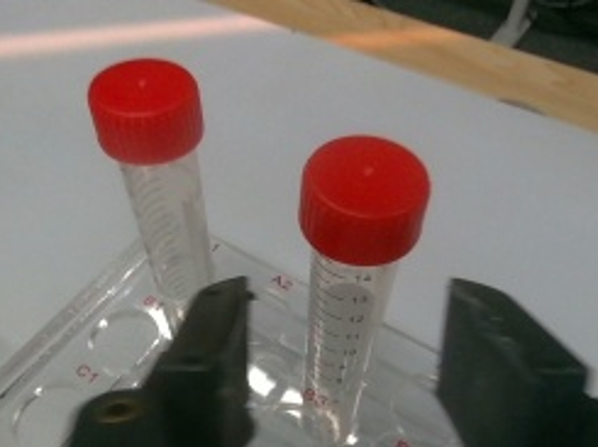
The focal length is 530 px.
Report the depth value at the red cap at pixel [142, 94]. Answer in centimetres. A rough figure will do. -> 10
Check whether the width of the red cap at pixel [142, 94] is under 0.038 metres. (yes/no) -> yes
